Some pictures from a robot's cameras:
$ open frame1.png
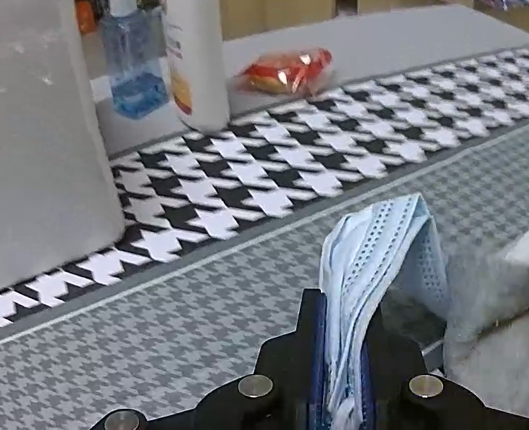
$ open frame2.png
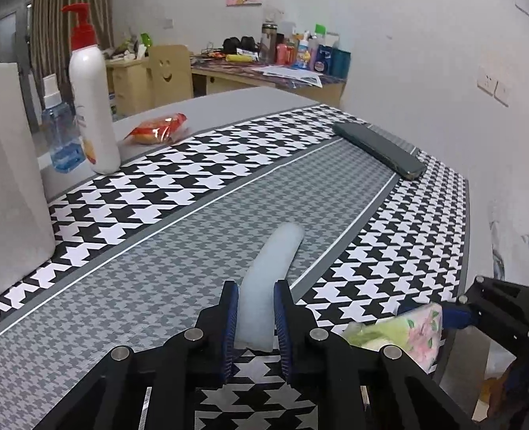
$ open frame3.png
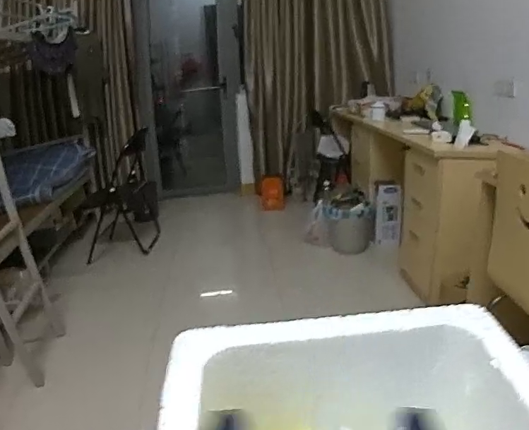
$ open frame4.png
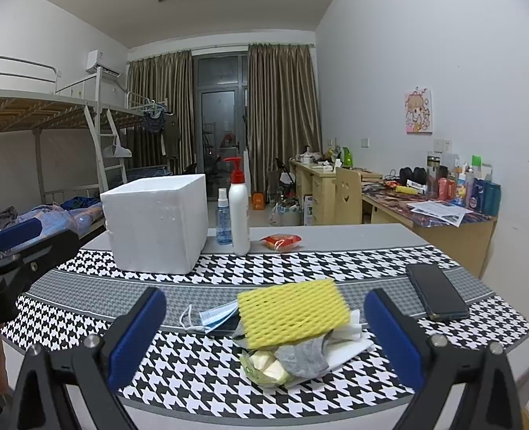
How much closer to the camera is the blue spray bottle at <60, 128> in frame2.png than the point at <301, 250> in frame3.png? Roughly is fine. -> 239 cm
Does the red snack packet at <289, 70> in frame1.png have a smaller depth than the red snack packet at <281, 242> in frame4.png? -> yep
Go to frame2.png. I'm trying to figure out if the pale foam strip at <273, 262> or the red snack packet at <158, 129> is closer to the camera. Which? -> the pale foam strip
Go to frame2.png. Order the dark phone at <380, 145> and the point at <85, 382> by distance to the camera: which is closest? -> the point at <85, 382>
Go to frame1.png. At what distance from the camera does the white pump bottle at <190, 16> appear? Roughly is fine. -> 27 cm
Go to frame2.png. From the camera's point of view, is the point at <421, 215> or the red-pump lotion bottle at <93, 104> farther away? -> the point at <421, 215>
